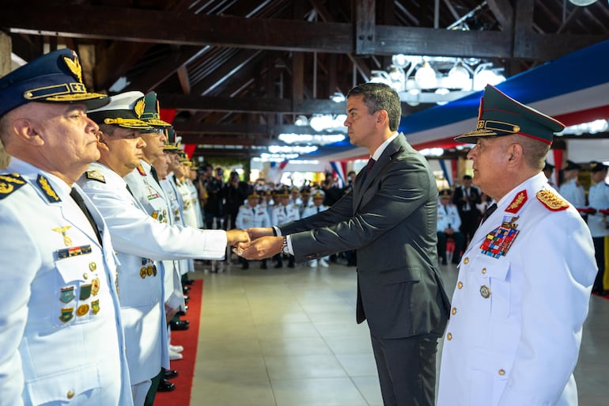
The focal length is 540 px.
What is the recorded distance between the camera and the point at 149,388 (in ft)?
8.96

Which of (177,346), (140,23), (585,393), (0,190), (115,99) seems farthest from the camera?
(140,23)

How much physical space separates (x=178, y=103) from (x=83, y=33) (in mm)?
6872

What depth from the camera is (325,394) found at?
12.4 feet

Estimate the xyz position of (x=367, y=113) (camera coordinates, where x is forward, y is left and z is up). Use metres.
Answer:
(2.39, -0.28, 0.39)

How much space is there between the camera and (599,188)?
766 centimetres

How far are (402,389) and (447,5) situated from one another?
1021 centimetres

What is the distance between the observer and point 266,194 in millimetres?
10898

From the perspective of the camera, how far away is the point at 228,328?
5562 mm

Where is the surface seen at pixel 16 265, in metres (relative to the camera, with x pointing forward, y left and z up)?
(1.22, 0.65, -0.14)

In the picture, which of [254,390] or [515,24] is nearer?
[254,390]

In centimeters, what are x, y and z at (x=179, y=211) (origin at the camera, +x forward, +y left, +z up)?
(509, 117, -8)

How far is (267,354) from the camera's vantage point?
468 centimetres

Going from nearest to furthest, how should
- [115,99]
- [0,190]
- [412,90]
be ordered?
[0,190]
[115,99]
[412,90]

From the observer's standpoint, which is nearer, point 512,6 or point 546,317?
point 546,317

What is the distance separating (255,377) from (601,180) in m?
6.08

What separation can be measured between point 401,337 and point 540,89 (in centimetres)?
433

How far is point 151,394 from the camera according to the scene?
281 cm

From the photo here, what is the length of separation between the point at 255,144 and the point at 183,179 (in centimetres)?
1663

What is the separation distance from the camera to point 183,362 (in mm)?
4488

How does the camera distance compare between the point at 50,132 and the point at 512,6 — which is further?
the point at 512,6

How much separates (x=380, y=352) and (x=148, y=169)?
6.58 ft

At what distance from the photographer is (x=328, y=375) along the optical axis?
4.15 m
